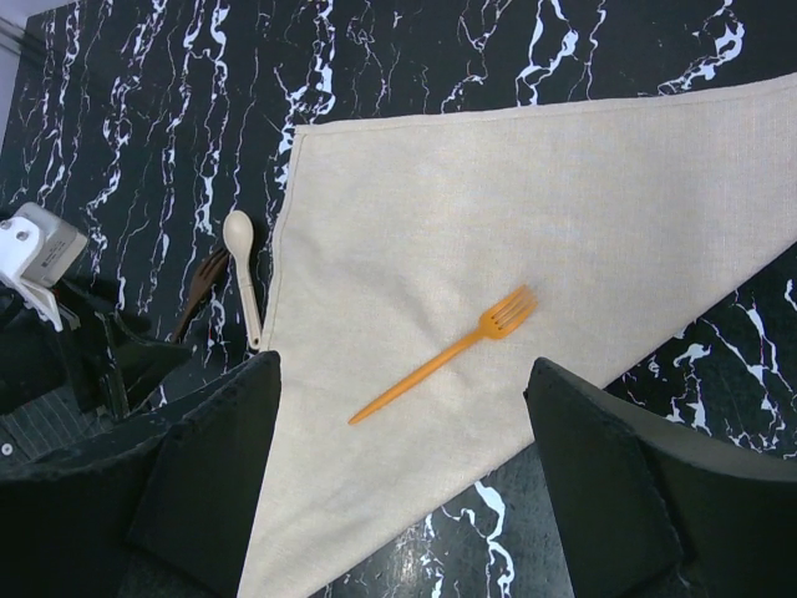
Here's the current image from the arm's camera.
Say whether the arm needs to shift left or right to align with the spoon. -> left
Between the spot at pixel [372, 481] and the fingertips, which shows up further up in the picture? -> the fingertips
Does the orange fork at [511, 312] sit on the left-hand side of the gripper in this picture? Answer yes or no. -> no
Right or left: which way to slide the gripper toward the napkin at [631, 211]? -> right
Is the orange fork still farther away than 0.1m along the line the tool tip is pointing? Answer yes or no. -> yes
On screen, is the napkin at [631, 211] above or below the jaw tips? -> above
